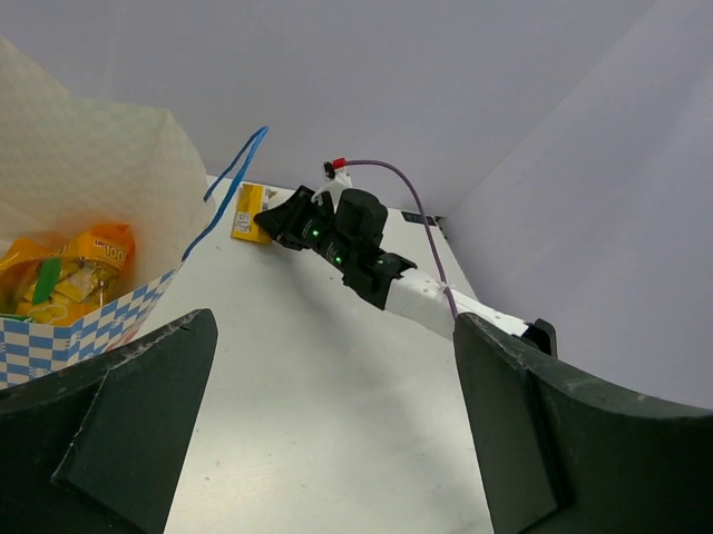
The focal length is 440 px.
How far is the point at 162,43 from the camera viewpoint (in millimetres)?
590

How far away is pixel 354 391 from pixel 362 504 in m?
0.159

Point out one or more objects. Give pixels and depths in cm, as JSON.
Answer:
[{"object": "bag", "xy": [78, 266], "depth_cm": 45.1}]

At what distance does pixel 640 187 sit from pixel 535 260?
0.796 feet

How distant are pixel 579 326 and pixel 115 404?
93.8cm

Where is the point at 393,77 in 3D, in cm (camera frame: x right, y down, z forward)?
(7.9, -33.3, 74.8)

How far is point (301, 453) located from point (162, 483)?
49.3cm

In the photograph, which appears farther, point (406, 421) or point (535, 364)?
point (406, 421)

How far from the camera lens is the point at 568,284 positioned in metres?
0.892

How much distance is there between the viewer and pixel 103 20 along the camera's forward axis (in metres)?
0.545

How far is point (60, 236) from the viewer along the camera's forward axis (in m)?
0.491

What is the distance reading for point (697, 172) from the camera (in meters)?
0.724

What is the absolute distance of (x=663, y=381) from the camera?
2.468 ft

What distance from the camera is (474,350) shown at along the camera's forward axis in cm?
12.6

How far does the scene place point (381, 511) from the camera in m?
0.575

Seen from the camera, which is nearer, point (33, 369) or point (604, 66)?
point (33, 369)

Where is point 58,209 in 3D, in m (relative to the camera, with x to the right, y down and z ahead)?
(-0.310, -0.066, 0.464)

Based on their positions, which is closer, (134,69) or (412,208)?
(134,69)
